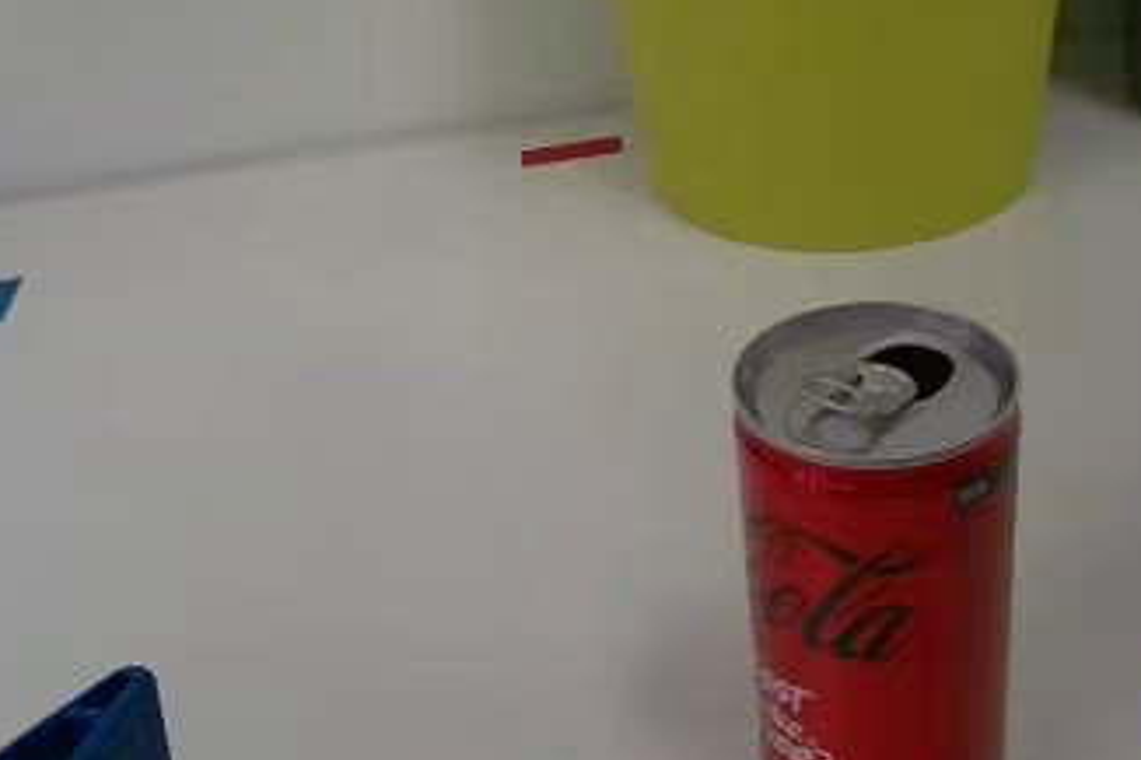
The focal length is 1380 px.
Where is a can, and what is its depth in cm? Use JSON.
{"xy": [880, 488], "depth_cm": 23.4}
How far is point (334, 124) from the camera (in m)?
0.64
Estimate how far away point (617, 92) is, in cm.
65.3
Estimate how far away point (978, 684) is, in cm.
26.5
